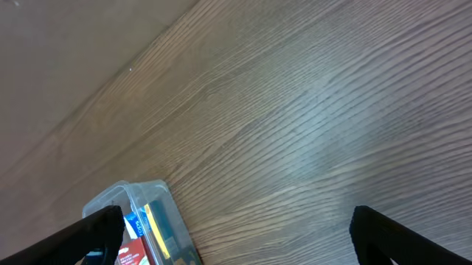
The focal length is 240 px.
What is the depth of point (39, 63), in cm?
43.9
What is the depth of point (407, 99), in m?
0.307
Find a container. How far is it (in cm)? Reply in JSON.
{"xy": [143, 197], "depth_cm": 41.9}
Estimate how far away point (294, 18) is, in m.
0.370
